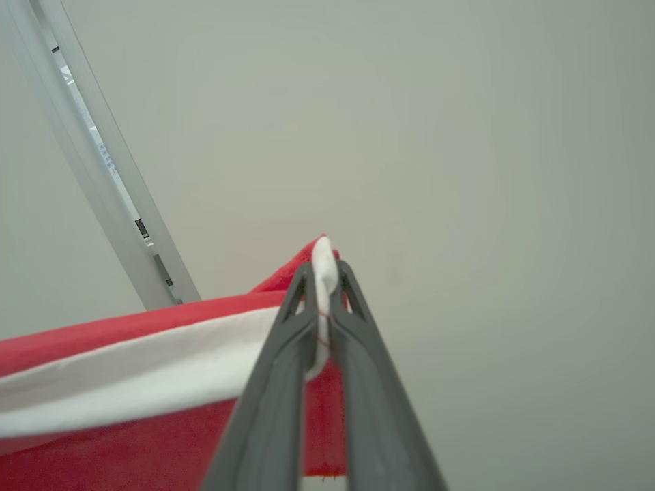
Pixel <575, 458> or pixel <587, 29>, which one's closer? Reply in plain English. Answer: Between pixel <587, 29> and pixel <575, 458>, the one that comes first in depth is pixel <587, 29>.
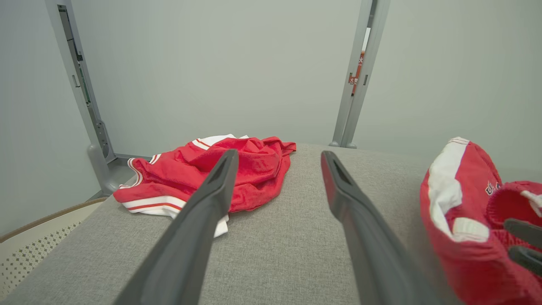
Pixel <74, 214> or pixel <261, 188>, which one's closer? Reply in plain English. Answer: Between pixel <261, 188> and pixel <74, 214>, the one that comes first in depth is pixel <261, 188>.
